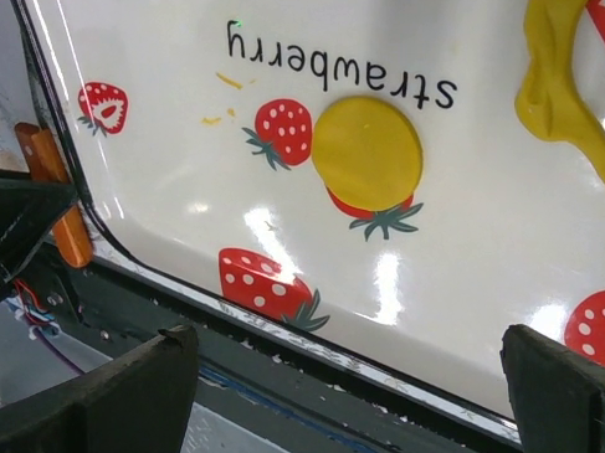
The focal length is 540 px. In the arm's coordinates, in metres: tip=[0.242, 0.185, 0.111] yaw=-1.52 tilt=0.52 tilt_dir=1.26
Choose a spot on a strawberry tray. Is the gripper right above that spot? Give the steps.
Strawberry tray: at (517, 250)
Going straight down, the gripper lands at: (472, 167)
Gap right in the picture ≈ 0.025 m
Gap up in the picture ≈ -0.034 m
Picture right, in the arm's axes = (cos(yaw), sin(yaw)) = (cos(-1.52), sin(-1.52)) = (0.051, -0.999)
Picture up, in the arm's axes = (-sin(yaw), cos(yaw)) = (0.999, 0.051)
Move = gap right × picture right + gap up × picture up = 0.025 × (0.051, -0.999) + (-0.034) × (0.999, 0.051) = (-0.033, -0.027) m
Goal = tip + move = (0.242, 0.185) + (-0.033, -0.027) = (0.209, 0.158) m
Length of the move = √((-0.033)² + (-0.027)²) = 0.043 m
Lined up (within 0.02 m)? 0.043 ≥ 0.02, so no
